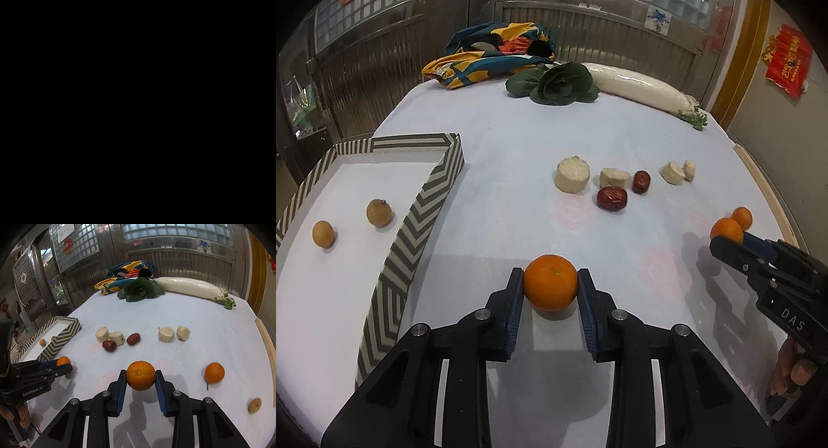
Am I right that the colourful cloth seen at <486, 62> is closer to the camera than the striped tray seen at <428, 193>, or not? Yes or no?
no
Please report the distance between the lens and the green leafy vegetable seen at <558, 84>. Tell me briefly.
Around 31.7 cm.
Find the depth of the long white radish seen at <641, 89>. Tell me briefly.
Maybe 35.4 cm.
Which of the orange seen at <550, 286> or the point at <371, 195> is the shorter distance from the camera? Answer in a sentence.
The closer one is the orange seen at <550, 286>.
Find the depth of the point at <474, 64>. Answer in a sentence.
I'd say 31.9 cm.
